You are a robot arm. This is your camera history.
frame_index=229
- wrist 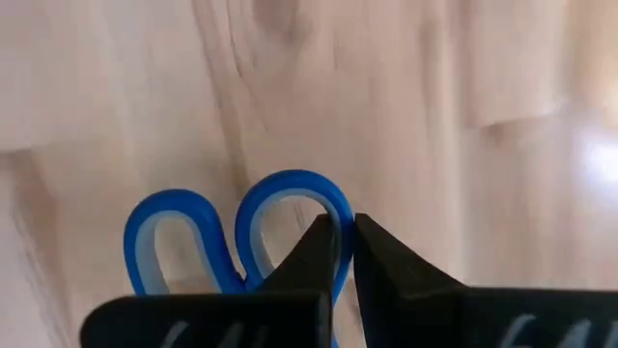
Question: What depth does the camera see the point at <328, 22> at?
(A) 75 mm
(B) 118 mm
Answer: (B) 118 mm

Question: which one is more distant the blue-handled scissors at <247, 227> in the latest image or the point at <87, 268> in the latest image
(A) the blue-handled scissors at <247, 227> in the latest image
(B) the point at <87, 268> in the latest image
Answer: (B) the point at <87, 268> in the latest image

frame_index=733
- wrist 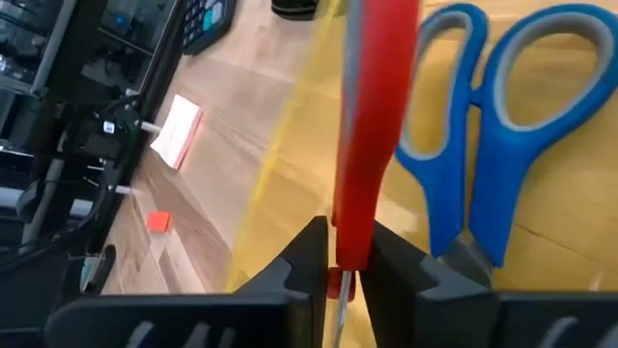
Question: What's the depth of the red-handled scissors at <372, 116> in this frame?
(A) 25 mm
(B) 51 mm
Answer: (B) 51 mm

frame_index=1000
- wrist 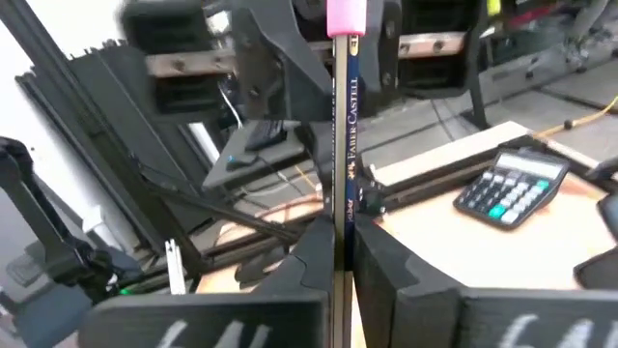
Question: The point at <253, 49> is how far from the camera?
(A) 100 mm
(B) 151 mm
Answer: (B) 151 mm

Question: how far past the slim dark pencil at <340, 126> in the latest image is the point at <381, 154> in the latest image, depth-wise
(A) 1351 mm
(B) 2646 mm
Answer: (B) 2646 mm

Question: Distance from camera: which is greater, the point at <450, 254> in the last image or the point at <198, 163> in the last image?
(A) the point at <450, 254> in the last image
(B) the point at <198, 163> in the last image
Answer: (B) the point at <198, 163> in the last image

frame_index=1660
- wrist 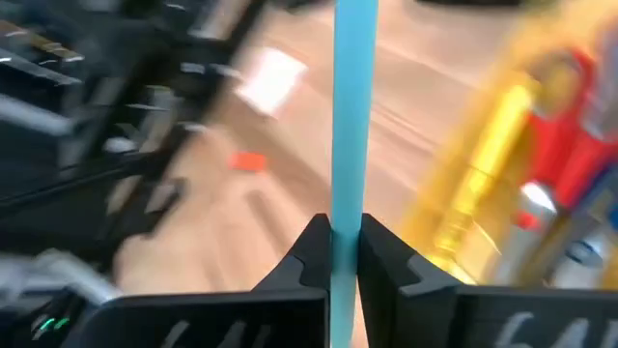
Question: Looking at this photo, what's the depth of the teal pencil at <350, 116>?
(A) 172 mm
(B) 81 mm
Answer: (B) 81 mm

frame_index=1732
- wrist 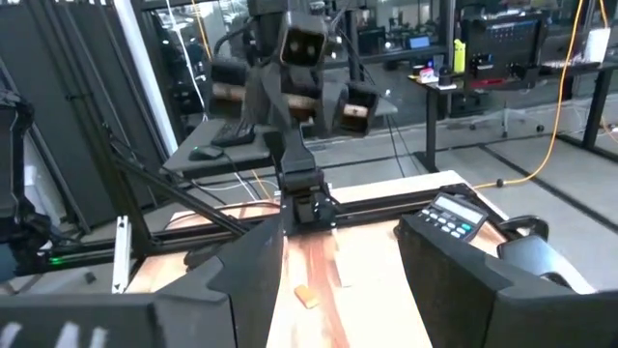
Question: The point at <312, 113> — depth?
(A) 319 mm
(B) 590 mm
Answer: (A) 319 mm

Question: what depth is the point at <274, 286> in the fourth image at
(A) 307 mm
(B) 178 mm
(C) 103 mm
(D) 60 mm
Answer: (D) 60 mm

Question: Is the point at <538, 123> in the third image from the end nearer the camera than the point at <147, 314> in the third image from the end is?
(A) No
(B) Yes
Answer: (A) No

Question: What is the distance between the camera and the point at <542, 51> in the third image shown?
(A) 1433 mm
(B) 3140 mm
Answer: (B) 3140 mm

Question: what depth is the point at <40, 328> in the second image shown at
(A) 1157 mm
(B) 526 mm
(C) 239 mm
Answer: (B) 526 mm

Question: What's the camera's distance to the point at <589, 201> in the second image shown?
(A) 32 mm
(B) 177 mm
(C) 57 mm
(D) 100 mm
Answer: (D) 100 mm

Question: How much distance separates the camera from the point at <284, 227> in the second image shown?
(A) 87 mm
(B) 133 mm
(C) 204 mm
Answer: (C) 204 mm

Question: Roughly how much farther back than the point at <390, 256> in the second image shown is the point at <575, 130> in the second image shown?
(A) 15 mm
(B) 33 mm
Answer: (B) 33 mm

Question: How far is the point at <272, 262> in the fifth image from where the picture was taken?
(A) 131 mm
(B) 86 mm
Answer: (B) 86 mm

